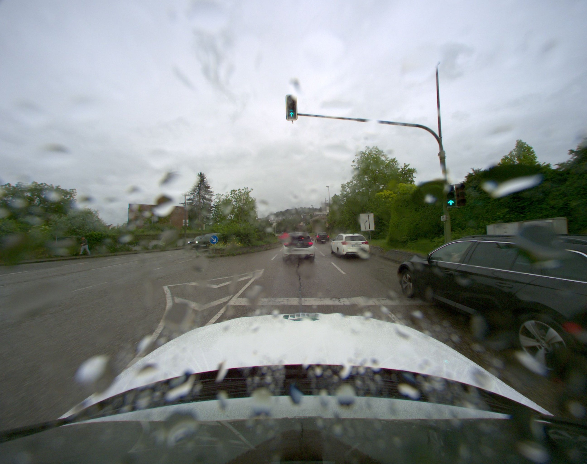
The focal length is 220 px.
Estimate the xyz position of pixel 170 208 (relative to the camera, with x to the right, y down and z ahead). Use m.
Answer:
(-33.23, -5.66, 57.29)

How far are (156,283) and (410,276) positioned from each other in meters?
7.28

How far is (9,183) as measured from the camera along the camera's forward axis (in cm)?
4308

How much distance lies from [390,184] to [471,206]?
2370 centimetres

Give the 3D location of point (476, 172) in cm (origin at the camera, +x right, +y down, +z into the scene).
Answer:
(811, -262, 995)

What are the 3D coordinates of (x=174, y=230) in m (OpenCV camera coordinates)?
(-18.27, -0.06, 32.50)

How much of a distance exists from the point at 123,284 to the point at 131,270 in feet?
11.2

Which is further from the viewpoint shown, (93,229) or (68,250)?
(93,229)

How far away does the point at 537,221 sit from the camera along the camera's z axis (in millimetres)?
6582

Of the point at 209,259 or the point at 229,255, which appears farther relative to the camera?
the point at 229,255

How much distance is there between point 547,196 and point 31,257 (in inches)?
1255

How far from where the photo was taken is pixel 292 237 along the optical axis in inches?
450

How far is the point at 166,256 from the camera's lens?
15.9 m

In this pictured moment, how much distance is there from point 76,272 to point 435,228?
17010mm

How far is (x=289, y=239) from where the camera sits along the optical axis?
37.8 ft

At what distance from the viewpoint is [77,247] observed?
20000mm

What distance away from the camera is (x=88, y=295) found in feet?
18.5

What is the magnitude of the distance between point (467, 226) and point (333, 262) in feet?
19.8

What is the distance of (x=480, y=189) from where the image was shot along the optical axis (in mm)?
9372

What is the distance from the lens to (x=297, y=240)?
37.4 feet

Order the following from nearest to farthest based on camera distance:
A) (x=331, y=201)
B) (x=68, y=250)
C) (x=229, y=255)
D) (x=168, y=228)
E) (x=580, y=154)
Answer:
1. (x=580, y=154)
2. (x=229, y=255)
3. (x=68, y=250)
4. (x=168, y=228)
5. (x=331, y=201)

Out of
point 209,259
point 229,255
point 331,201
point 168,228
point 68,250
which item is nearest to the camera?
point 209,259

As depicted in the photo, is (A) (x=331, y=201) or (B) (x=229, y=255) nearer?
(B) (x=229, y=255)
